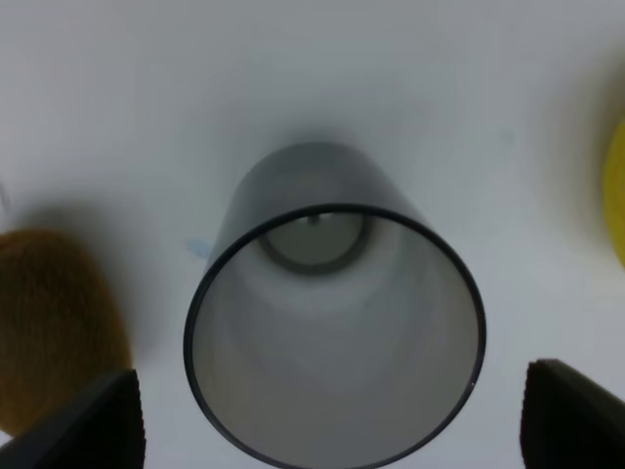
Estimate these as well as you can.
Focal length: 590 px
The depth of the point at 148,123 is 21.9 centimetres.
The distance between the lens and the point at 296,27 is 21.1 centimetres.
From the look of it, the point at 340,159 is 22.5 centimetres from the camera.
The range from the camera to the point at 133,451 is 11.4 centimetres.
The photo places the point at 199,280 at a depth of 24.1 centimetres.
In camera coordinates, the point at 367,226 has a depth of 23.8 centimetres.
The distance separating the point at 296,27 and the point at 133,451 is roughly 15.3 centimetres.
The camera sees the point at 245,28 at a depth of 21.0 centimetres.
